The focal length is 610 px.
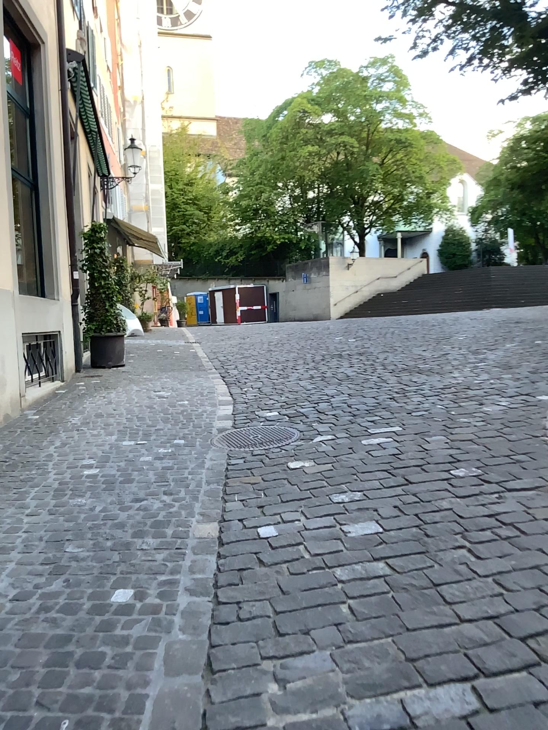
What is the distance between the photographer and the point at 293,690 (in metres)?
1.86

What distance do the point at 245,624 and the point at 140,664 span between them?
1.33 ft

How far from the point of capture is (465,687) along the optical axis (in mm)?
1831

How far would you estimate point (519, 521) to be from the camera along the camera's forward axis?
9.79 ft

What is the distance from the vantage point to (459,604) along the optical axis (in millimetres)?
2279

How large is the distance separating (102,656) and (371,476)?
2099 millimetres

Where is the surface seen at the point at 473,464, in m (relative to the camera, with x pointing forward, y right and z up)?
(3.85, 1.27, -0.68)

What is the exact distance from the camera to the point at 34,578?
2.59 meters

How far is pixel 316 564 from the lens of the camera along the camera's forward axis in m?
2.65

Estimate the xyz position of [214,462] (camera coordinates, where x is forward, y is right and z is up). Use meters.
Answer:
(4.21, -0.41, -0.73)

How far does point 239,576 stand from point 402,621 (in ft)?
2.37

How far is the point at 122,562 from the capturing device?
272 cm

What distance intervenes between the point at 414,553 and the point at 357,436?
2.01 metres

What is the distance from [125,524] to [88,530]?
184mm

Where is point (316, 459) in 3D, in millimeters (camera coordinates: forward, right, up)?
(4176, 302, -702)

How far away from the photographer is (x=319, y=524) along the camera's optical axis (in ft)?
10.1

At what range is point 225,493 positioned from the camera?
142 inches
